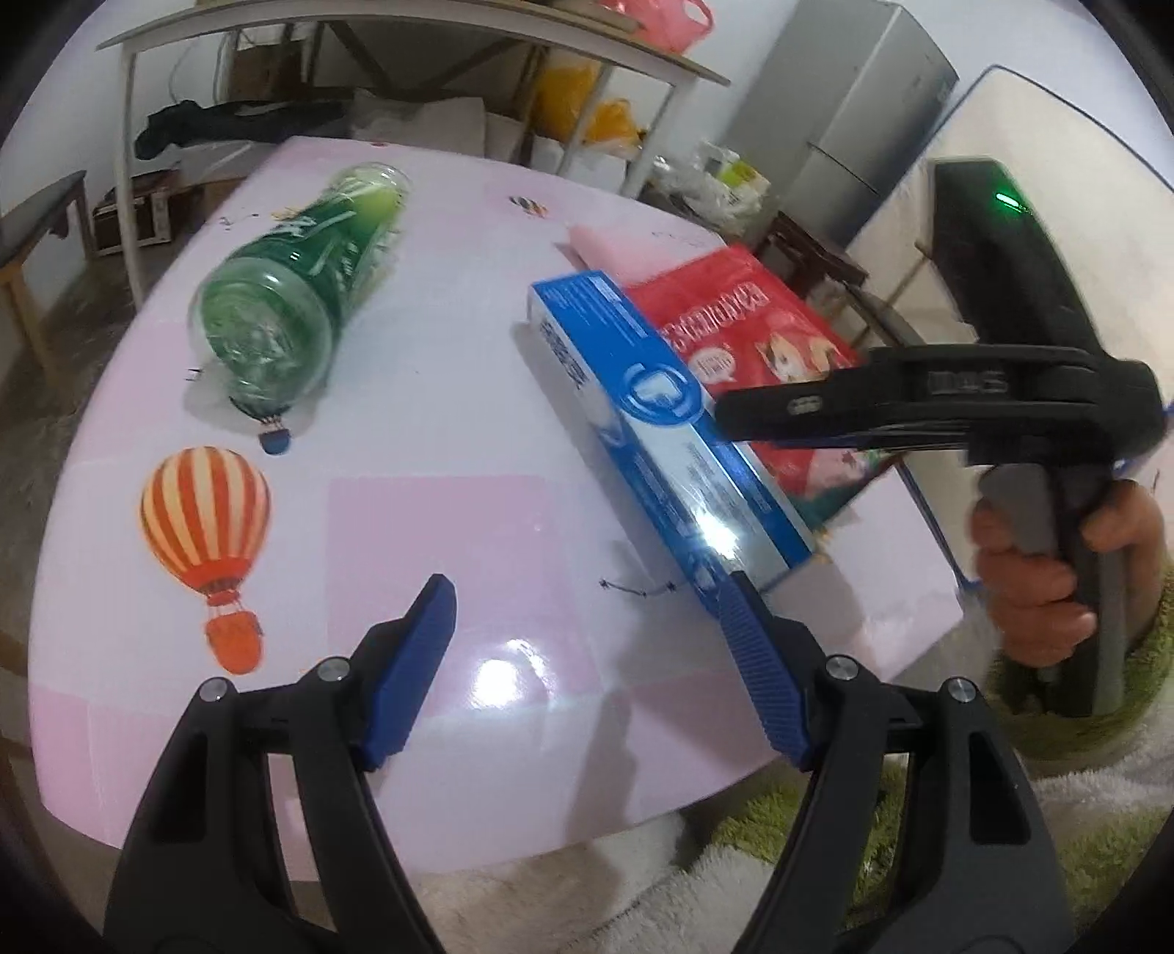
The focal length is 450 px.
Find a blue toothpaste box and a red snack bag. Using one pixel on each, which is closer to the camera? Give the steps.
Blue toothpaste box: pixel (723, 518), depth ≈ 17.9 cm
Red snack bag: pixel (739, 329), depth ≈ 29.2 cm
Depths: 17.9 < 29.2
Closer: blue toothpaste box
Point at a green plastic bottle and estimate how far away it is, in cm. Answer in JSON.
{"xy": [271, 312], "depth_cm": 13.2}
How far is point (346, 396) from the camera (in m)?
0.190
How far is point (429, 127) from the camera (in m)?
0.911
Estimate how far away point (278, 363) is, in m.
0.149
